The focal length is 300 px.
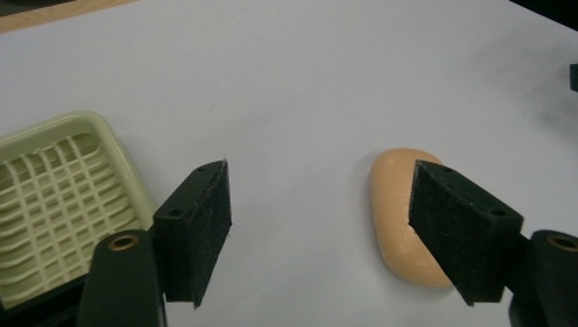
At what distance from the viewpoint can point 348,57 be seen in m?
0.29

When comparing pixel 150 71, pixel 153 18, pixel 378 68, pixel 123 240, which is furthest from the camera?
pixel 153 18

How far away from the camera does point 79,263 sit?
0.15 metres

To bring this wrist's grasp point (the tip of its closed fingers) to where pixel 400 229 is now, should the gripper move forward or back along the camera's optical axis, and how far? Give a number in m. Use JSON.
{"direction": "forward", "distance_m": 0.057}

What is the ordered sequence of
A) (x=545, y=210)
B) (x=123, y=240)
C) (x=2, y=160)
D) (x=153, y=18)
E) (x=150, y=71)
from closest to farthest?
(x=123, y=240) → (x=2, y=160) → (x=545, y=210) → (x=150, y=71) → (x=153, y=18)

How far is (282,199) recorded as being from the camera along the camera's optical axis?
0.654ft

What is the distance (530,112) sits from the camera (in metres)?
0.27

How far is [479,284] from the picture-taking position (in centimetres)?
7.0

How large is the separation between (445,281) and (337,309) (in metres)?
0.06

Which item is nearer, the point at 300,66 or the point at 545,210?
the point at 545,210

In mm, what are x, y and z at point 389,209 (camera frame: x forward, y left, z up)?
(179, -61, -27)

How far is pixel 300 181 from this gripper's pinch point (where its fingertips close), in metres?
0.10

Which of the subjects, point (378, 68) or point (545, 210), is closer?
point (545, 210)

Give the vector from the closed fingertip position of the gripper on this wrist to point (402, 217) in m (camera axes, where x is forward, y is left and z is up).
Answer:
(0.061, -0.058, -0.024)

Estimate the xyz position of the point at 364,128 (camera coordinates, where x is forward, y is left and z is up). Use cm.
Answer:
(24.0, -6.1, 2.8)

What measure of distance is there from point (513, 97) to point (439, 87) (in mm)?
70

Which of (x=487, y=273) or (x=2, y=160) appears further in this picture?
(x=2, y=160)

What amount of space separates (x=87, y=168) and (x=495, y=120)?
1.040ft

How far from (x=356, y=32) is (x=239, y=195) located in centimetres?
23.0

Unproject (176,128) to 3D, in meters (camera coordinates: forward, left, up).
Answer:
(0.229, 0.087, 0.027)

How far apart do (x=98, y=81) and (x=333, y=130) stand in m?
0.21

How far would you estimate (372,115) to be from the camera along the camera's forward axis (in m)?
0.25

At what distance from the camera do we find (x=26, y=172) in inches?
7.16

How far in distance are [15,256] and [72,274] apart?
0.03 metres

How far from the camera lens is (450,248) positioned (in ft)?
0.26

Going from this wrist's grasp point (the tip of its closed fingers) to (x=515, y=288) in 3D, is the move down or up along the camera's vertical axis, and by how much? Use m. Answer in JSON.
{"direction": "down", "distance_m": 0.020}

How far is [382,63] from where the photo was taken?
292 millimetres
